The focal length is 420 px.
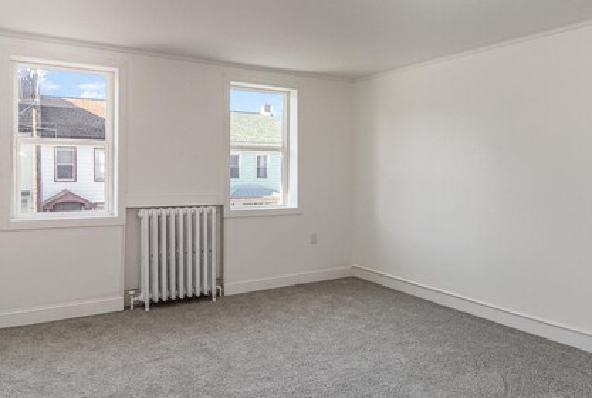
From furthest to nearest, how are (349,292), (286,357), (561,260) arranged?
(349,292) > (561,260) > (286,357)

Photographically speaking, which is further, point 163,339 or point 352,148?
point 352,148

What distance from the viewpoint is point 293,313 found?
3819 millimetres

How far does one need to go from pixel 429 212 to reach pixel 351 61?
1.66 metres

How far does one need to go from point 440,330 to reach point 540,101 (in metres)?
1.92

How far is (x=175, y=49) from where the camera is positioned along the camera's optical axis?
11.9 feet

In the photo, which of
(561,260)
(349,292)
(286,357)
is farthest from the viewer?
(349,292)

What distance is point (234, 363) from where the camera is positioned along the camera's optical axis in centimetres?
278

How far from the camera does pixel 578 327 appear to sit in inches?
133

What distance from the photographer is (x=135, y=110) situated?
3.66 m

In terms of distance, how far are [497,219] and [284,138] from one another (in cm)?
220

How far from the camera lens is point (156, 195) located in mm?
3831

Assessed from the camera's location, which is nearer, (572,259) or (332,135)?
(572,259)

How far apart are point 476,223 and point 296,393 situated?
235cm

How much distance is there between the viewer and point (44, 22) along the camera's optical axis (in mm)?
2820

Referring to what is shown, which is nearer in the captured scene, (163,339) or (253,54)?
(163,339)

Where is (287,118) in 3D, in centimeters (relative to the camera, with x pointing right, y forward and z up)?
(-12, 478, 91)

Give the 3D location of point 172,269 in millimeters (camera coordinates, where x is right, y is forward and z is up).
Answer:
(-1149, 3817, -647)

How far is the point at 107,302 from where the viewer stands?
358 centimetres

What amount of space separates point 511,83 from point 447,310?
2.02 metres

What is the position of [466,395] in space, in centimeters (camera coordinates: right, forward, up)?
(92, 255, -108)

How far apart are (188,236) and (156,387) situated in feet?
5.53

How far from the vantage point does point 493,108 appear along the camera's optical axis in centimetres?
380
